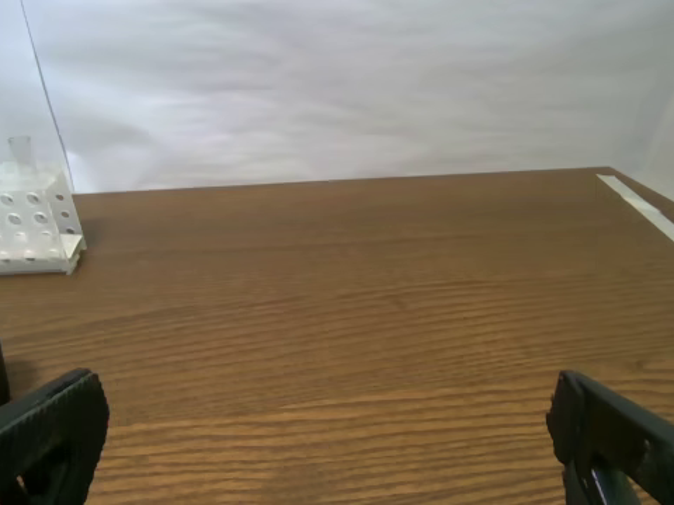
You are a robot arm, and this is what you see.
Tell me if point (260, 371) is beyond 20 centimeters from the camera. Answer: Yep
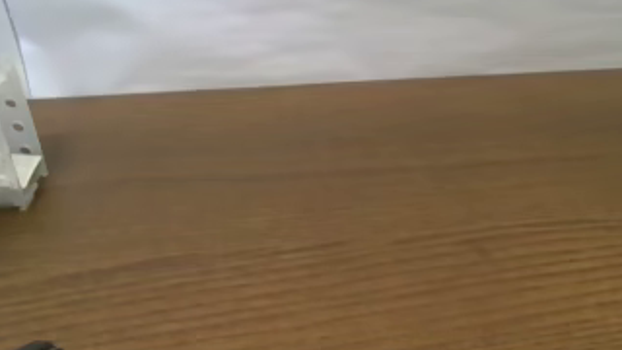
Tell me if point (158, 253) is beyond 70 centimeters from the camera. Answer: Nope
